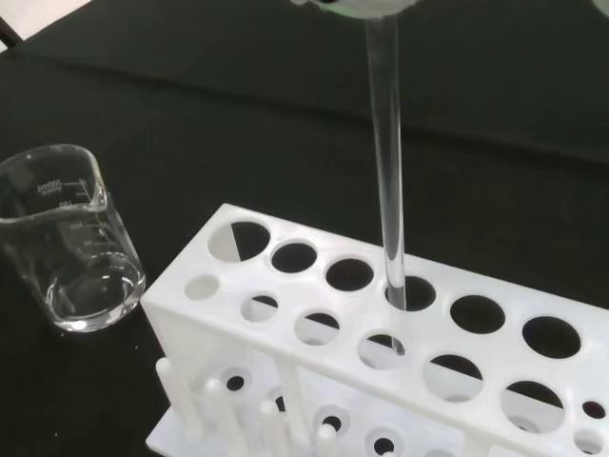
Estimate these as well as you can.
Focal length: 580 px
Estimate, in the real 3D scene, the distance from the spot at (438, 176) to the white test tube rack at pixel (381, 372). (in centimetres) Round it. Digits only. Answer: 25
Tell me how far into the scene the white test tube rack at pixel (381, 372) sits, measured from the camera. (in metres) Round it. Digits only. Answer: 0.23
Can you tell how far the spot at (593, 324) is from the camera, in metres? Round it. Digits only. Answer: 0.23
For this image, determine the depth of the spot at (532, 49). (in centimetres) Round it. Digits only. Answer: 57
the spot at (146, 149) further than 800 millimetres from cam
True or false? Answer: False.
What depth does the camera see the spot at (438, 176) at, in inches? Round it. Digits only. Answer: 18
